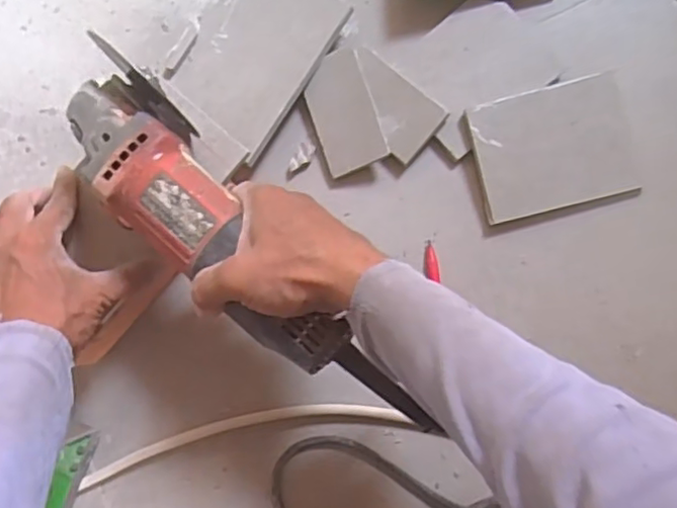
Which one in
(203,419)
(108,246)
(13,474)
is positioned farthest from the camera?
(203,419)

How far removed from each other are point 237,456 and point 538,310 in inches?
10.47

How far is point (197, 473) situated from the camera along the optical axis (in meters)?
0.521

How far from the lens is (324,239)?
35.8cm

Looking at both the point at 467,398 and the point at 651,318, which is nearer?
the point at 467,398

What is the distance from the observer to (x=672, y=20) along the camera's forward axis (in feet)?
1.636

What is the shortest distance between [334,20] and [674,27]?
0.850 feet

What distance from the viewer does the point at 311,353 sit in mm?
381

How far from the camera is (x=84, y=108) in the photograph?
0.416 meters

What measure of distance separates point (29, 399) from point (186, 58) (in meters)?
0.309

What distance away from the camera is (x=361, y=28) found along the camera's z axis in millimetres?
531

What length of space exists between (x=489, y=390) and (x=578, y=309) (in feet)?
0.764

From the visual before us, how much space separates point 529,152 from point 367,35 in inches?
6.39

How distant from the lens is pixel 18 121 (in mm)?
559

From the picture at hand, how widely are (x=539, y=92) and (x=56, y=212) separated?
1.213 feet

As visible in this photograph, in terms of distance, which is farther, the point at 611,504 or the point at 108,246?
the point at 108,246

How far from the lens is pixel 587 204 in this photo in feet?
1.628

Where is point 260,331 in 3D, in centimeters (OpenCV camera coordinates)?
(-4.8, 4.7, 38.9)

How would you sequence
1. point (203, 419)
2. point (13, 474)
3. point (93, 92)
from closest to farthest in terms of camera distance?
point (13, 474) → point (93, 92) → point (203, 419)

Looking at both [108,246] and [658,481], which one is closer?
[658,481]

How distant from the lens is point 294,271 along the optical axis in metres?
0.347

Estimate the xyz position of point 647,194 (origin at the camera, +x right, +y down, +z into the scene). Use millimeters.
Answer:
(232, -45, 492)

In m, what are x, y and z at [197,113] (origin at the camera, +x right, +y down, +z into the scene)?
(-0.106, -0.106, 0.478)
